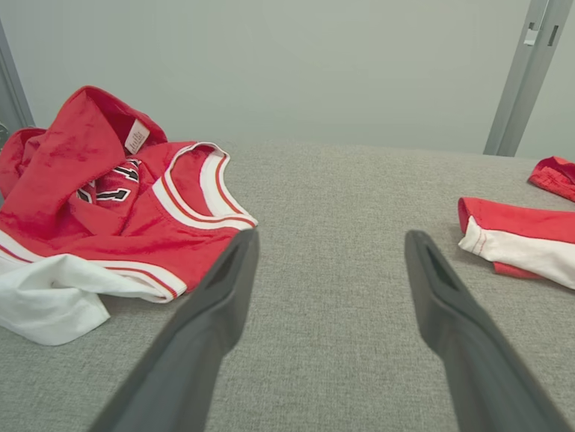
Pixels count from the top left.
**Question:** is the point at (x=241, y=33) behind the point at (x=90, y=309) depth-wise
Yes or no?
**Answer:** yes

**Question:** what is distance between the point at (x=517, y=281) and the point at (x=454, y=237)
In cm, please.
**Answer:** 5.8cm

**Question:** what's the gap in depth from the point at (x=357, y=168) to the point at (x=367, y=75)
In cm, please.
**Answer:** 29.1cm

